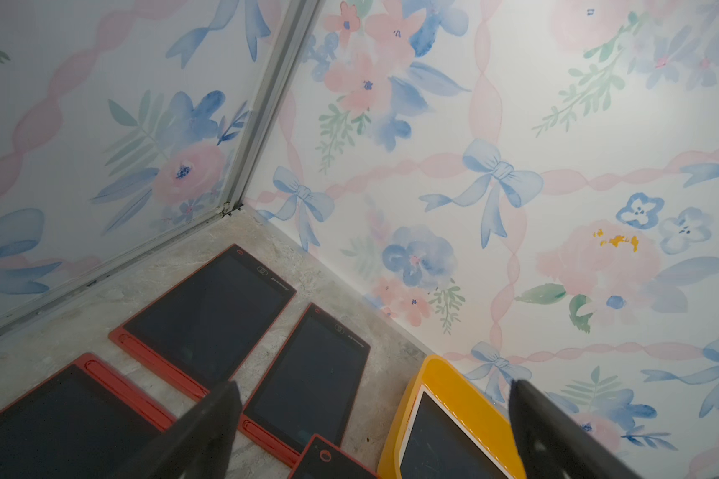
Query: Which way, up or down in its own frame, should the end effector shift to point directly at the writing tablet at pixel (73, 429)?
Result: down
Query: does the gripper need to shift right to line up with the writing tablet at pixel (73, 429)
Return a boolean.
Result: false
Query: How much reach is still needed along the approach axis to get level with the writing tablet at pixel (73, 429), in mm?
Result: 98
